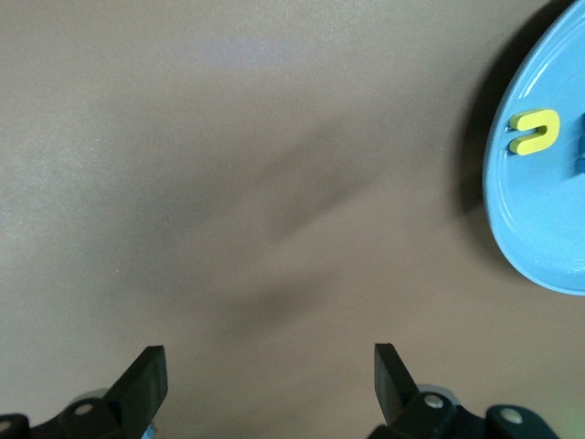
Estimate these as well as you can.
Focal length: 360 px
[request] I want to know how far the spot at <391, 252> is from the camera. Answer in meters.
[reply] 0.238 meters
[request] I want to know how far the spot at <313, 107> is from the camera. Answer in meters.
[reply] 0.196 meters
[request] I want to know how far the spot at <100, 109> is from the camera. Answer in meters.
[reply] 0.188 meters
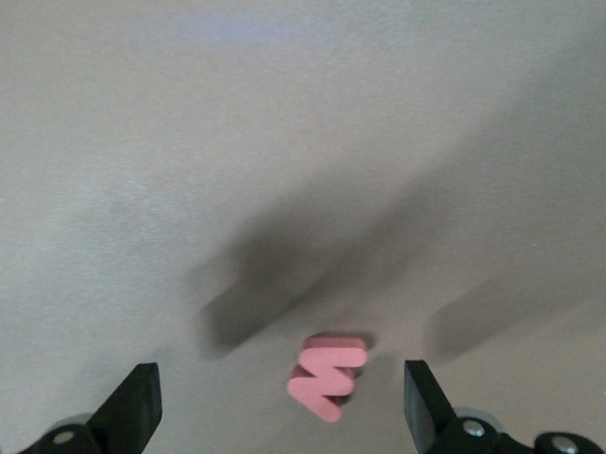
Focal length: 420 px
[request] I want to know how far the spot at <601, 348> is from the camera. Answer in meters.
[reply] 0.159 meters
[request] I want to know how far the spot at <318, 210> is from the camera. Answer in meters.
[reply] 0.151 meters
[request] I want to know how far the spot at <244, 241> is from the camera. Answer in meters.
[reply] 0.156 meters
